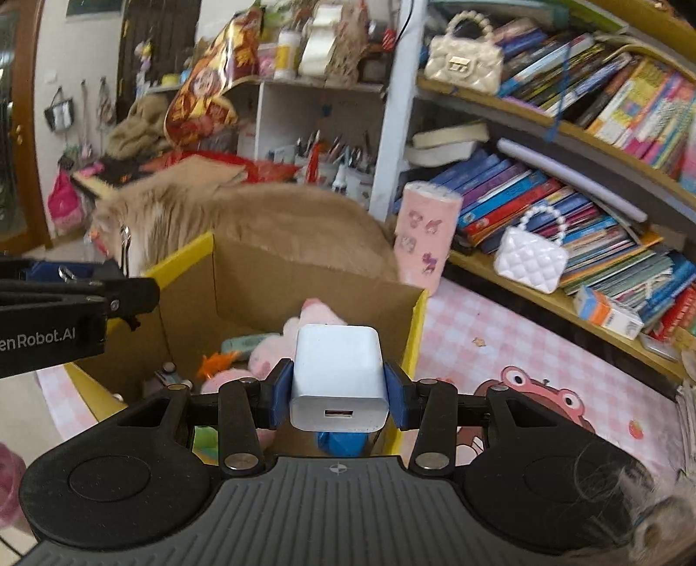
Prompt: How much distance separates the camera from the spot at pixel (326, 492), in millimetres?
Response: 48 mm

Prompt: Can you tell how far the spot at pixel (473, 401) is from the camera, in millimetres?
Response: 85 mm

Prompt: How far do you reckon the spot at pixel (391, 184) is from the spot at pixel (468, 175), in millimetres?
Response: 152 mm

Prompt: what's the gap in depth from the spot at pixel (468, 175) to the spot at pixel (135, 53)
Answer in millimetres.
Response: 735 mm

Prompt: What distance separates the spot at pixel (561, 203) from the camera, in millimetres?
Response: 462 mm

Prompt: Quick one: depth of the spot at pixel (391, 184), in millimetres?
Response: 563 mm

